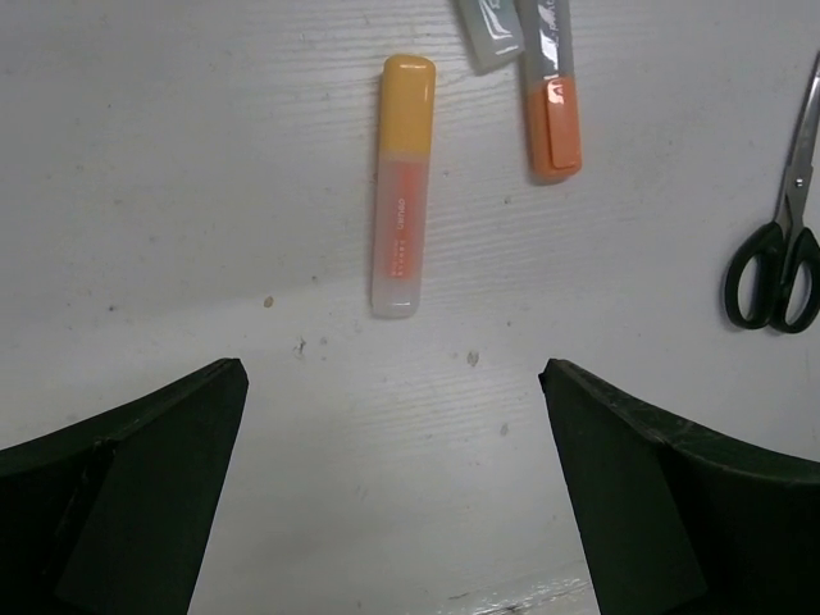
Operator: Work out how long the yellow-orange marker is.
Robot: 4.8 inches
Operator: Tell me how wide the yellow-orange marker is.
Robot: 0.9 inches
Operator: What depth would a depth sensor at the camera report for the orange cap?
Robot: 9.2 inches
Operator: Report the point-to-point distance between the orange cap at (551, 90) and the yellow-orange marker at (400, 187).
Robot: 3.4 inches
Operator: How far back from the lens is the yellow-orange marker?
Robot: 9.1 inches
